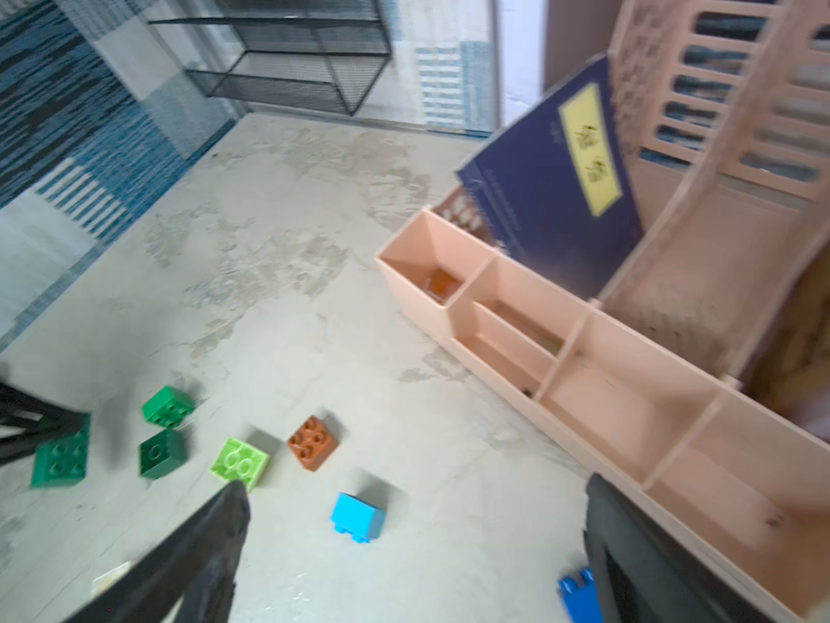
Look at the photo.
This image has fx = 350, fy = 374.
Scanning the image from left to right, is the blue brick near (358,520) passed before the teal lego brick near (161,450)?
no
The blue brick near (358,520) is not as close as the teal lego brick near (161,450) to which side edge of the photo, right or left?
left
